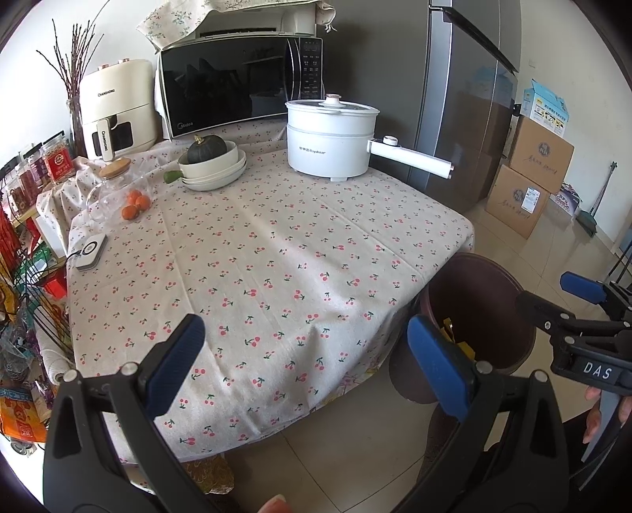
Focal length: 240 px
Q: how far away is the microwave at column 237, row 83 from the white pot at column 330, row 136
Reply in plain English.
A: Measured in 3D, the distance from the white pot at column 330, row 136 to the microwave at column 237, row 83 is 29.7 centimetres.
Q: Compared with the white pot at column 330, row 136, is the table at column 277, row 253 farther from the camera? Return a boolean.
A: false
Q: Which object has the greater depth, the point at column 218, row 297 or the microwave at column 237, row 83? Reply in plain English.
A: Of the point at column 218, row 297 and the microwave at column 237, row 83, the camera is farther from the microwave at column 237, row 83.
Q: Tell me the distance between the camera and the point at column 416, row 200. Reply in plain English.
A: From the lens, the point at column 416, row 200 is about 51.5 centimetres away.
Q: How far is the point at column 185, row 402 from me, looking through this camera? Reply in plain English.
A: As far as I can tell, the point at column 185, row 402 is 19.7 centimetres from the camera.
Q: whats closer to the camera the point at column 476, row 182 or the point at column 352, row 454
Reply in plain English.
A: For the point at column 476, row 182 versus the point at column 352, row 454, closer to the camera is the point at column 352, row 454.
